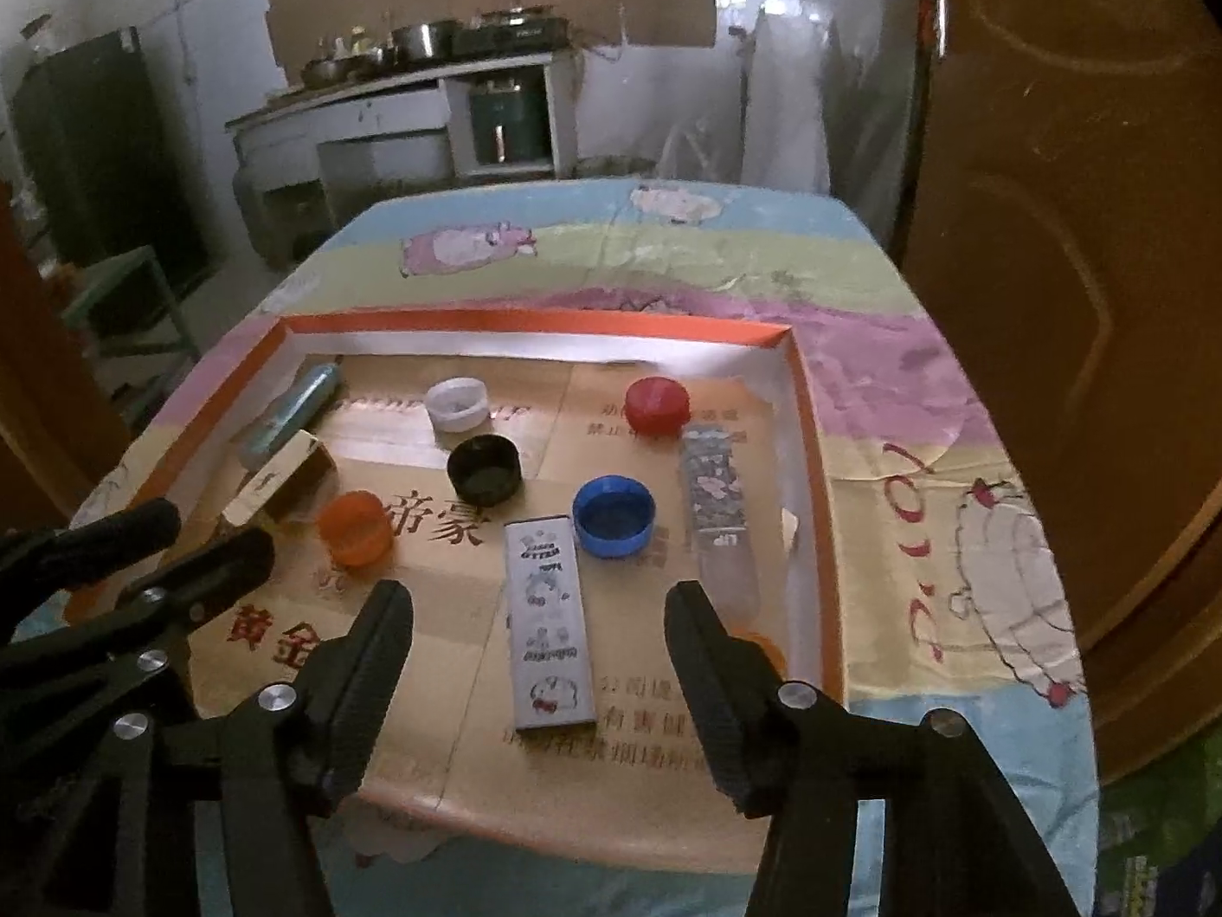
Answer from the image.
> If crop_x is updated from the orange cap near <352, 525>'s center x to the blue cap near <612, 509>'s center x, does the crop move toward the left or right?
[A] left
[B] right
B
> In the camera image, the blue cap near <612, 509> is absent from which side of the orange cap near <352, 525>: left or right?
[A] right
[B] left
B
